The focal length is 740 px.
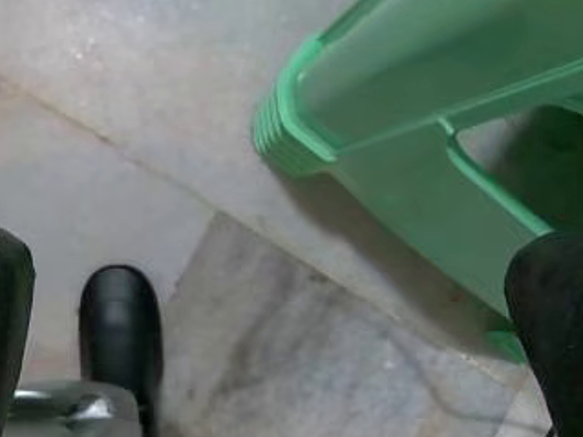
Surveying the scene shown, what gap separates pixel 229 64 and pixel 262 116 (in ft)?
0.275

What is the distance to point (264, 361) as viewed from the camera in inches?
25.60

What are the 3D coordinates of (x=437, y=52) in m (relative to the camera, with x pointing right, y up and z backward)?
(0.057, 0.065, -0.296)

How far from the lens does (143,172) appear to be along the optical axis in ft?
2.087

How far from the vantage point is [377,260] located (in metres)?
0.666

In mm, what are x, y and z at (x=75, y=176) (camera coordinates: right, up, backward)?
(-188, 37, -627)

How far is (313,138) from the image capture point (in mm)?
472

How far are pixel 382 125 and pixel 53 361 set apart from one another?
1.266ft

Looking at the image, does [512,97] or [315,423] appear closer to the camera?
[512,97]

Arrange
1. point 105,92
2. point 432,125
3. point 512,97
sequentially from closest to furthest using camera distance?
point 512,97
point 432,125
point 105,92

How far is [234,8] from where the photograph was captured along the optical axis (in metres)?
0.650

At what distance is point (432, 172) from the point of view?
377 millimetres

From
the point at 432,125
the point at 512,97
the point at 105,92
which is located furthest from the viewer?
the point at 105,92

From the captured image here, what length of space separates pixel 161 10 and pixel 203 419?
1.181 feet

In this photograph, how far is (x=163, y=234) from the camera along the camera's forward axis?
25.14 inches

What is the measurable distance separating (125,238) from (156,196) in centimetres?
4.5

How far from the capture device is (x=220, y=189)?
25.43 inches

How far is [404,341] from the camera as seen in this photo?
670 millimetres

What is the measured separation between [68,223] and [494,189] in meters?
0.397

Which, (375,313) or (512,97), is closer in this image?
(512,97)

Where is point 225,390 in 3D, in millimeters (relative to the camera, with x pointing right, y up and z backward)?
(-58, -150, -645)

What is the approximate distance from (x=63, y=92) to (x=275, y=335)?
0.925 feet

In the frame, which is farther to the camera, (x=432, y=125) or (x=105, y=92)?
(x=105, y=92)
